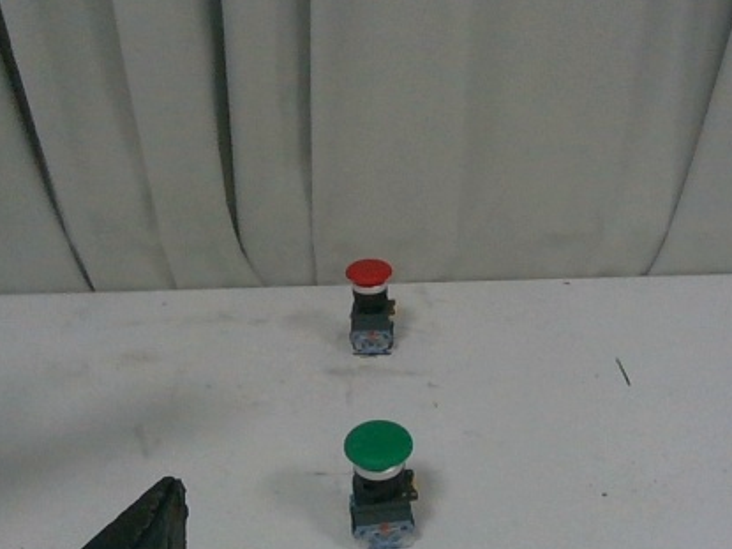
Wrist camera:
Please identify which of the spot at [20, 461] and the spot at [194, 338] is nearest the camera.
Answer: the spot at [20, 461]
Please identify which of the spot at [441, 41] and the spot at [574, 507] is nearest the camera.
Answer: the spot at [574, 507]
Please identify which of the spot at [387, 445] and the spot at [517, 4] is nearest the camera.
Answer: the spot at [387, 445]
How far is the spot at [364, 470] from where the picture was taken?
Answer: 14.9 inches
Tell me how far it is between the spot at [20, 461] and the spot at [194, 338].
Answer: 7.2 inches
